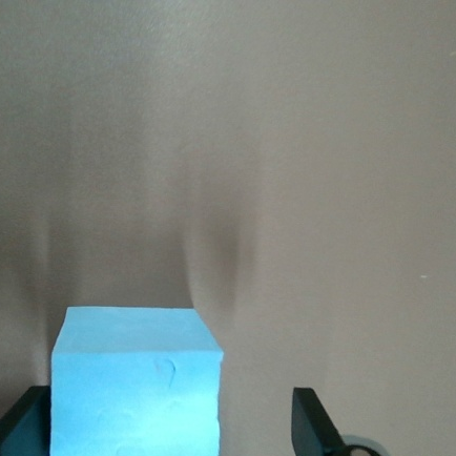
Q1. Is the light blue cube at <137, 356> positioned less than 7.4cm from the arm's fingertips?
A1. Yep.

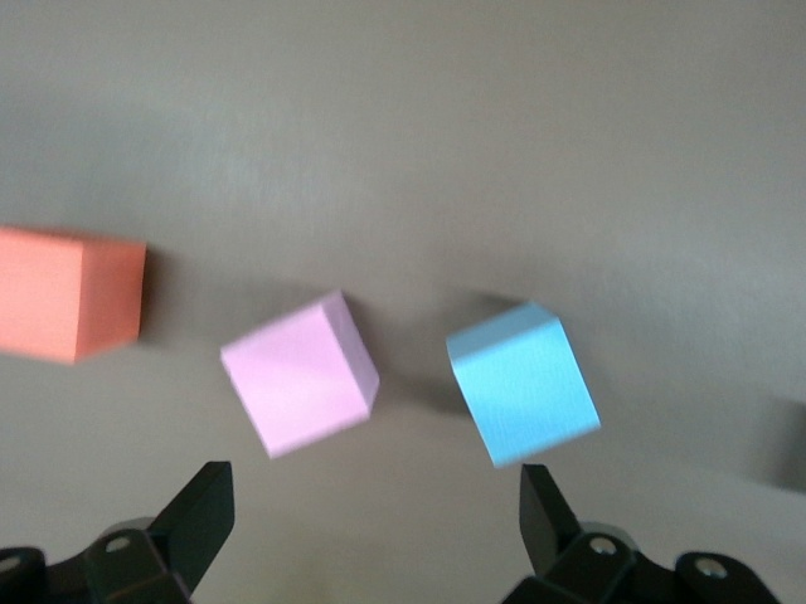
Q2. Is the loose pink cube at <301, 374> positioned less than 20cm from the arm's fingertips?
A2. Yep.

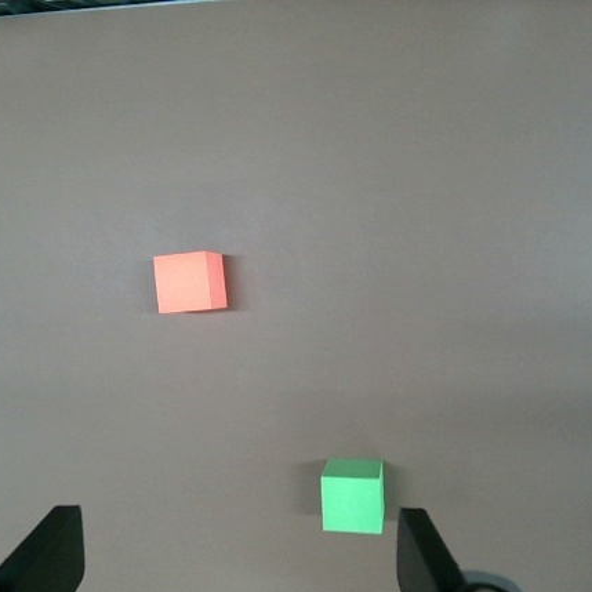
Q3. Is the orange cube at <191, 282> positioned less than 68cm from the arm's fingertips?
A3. Yep.

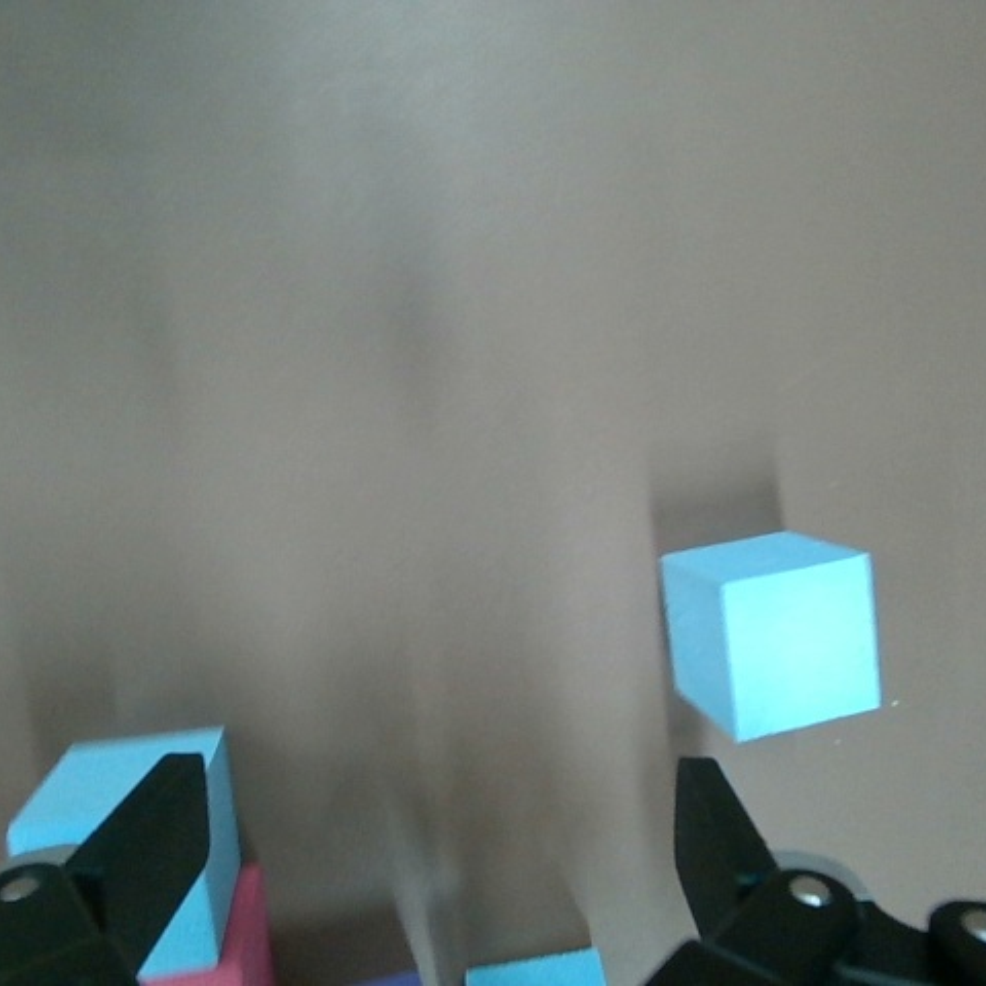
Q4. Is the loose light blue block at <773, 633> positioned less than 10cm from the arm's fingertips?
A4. Nope.

